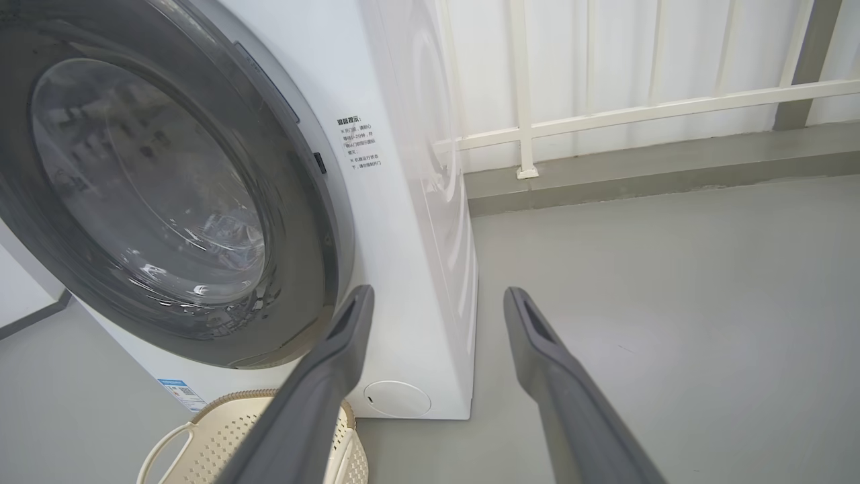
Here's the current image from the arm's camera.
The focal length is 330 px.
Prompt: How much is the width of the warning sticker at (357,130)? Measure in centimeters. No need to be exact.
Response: Around 3 cm across.

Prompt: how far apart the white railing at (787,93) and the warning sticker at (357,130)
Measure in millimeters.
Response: Roughly 1415 mm in a straight line.

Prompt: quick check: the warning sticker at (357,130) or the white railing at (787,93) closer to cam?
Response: It looks like the warning sticker is nearer.

